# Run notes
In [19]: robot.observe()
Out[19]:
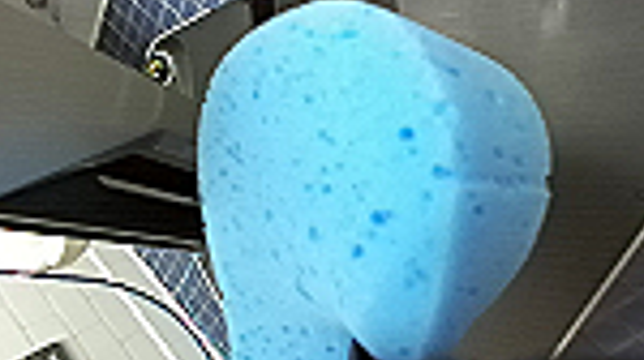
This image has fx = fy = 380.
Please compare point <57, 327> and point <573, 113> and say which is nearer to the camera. Point <573, 113>
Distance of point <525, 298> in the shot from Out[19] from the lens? 34.7 centimeters
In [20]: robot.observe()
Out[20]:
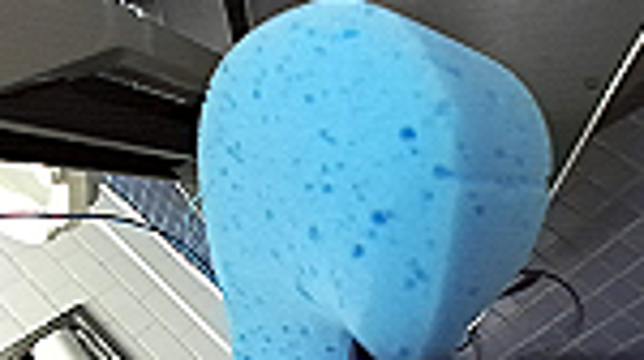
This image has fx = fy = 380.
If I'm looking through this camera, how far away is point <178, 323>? 107.8 centimeters
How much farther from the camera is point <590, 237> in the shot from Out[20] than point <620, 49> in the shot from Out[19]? 34.7 centimeters
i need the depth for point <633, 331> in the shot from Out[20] 66.3 centimeters
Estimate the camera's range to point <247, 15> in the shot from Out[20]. 51.3 centimeters
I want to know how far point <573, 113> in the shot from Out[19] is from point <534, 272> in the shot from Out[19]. 14.4 centimeters
